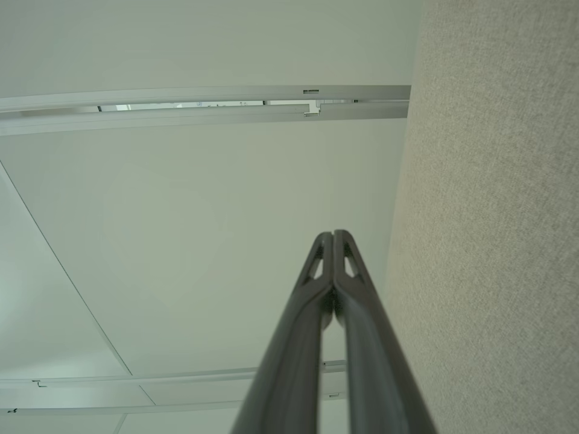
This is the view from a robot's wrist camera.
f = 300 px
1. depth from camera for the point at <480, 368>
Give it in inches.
About 8.0 inches
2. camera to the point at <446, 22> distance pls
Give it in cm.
About 24.6 centimeters
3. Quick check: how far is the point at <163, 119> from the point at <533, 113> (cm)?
About 71.5 centimeters
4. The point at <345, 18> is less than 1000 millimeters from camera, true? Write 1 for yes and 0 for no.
1
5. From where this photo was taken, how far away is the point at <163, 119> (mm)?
About 703 millimeters
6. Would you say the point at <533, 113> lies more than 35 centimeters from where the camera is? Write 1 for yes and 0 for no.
0
